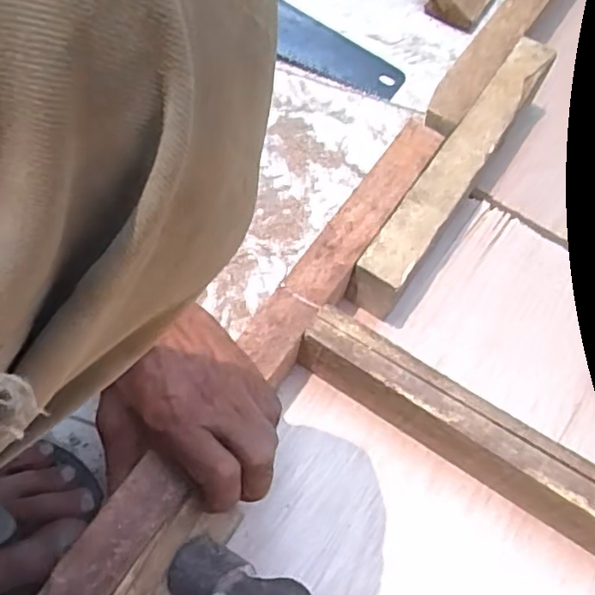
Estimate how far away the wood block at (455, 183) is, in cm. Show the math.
Endpoints: (536, 42), (360, 306)
Real size ≈ 27.4 cm
Apparent size = √((536 − 360)² + (306 − 42)²) = 317 px
Focal length ≈ 640 px
Distance from the camera = focal length × real size ÷ apparent size = 640 × 27.4 ÷ 317 = 55.3 cm
